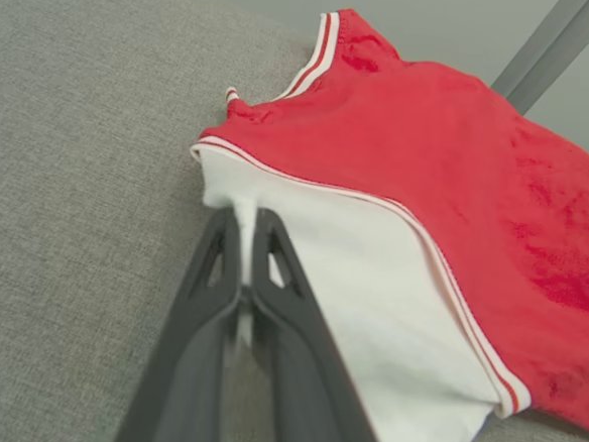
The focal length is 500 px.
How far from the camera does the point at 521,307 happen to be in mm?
244

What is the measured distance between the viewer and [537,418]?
0.22 m

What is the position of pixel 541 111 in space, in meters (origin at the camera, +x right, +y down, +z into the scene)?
(0.352, -0.159, 0.750)

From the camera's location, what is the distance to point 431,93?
320 millimetres

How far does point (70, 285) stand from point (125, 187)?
0.176ft

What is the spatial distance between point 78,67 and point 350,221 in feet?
0.58

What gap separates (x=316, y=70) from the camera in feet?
1.06

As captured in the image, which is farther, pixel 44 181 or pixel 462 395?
pixel 44 181

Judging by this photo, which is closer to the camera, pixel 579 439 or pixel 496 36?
pixel 579 439

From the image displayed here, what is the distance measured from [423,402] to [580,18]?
67.4 centimetres

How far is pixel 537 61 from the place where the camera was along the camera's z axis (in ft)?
2.29

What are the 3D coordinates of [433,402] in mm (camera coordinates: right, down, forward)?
(41, 54, 155)

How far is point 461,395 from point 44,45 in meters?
0.25

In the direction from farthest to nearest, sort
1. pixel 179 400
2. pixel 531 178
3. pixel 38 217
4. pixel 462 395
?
pixel 531 178, pixel 38 217, pixel 462 395, pixel 179 400

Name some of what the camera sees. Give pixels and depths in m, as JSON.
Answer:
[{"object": "white sleeve", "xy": [345, 294], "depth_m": 0.149}]

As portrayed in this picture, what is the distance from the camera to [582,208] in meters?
0.28

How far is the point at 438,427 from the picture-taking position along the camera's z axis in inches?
6.07

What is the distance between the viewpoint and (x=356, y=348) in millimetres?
145
